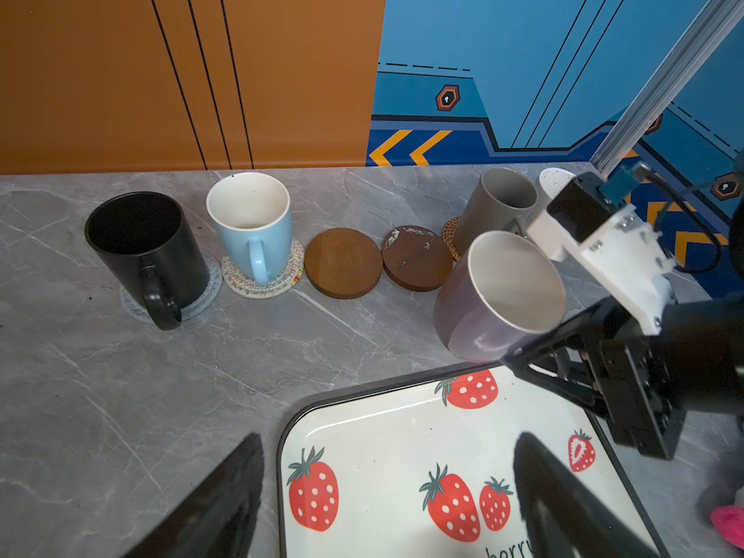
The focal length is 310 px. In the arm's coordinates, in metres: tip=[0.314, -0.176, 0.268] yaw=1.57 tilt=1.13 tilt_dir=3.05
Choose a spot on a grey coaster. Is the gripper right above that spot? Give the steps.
Grey coaster: pixel (213, 285)
Spot straight below the gripper: (333, 508)
Offset right in the image ≈ -0.167 m
Offset up in the image ≈ 0.212 m
Image right, in the arm's axes = (cos(yaw), sin(yaw)) = (cos(1.57), sin(1.57)) = (0.001, 1.000)
Image up, in the arm's axes = (-sin(yaw), cos(yaw)) = (-1.000, 0.001)
Move = offset right * image right + offset up * image up = -0.167 * (0.001, 1.000) + 0.212 * (-1.000, 0.001) = (-0.212, -0.167) m
Goal = tip + move = (0.314, -0.176) + (-0.212, -0.167) = (0.102, -0.343) m
Distance to move = sqrt((-0.212)^2 + (-0.167)^2) = 0.270 m
Lined up (within 0.02 m)? 0.270 >= 0.02, so no
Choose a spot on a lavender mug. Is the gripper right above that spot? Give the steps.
Lavender mug: pixel (501, 295)
Spot straight below the gripper: (333, 508)
Offset right in the image ≈ 0.145 m
Offset up in the image ≈ 0.159 m
Image right, in the arm's axes = (cos(yaw), sin(yaw)) = (cos(1.57), sin(1.57)) = (0.001, 1.000)
Image up, in the arm's axes = (-sin(yaw), cos(yaw)) = (-1.000, 0.001)
Move = offset right * image right + offset up * image up = 0.145 * (0.001, 1.000) + 0.159 * (-1.000, 0.001) = (-0.159, 0.145) m
Goal = tip + move = (0.314, -0.176) + (-0.159, 0.145) = (0.155, -0.031) m
Distance to move = sqrt((-0.159)^2 + 0.145^2) = 0.215 m
Lined up (within 0.02 m)? 0.215 >= 0.02, so no
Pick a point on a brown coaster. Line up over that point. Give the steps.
Brown coaster: pixel (343, 260)
Spot straight below the gripper: (333, 508)
Offset right in the image ≈ -0.013 m (measured parallel to the ground, though from here the point appears right of the landing spot)
Offset up in the image ≈ 0.264 m
Image right, in the arm's axes = (cos(yaw), sin(yaw)) = (cos(1.57), sin(1.57)) = (0.001, 1.000)
Image up, in the arm's axes = (-sin(yaw), cos(yaw)) = (-1.000, 0.001)
Move = offset right * image right + offset up * image up = -0.013 * (0.001, 1.000) + 0.264 * (-1.000, 0.001) = (-0.264, -0.013) m
Goal = tip + move = (0.314, -0.176) + (-0.264, -0.013) = (0.050, -0.189) m
Distance to move = sqrt((-0.264)^2 + (-0.013)^2) = 0.264 m
Already lined up (within 0.02 m)? 0.264 >= 0.02, so no
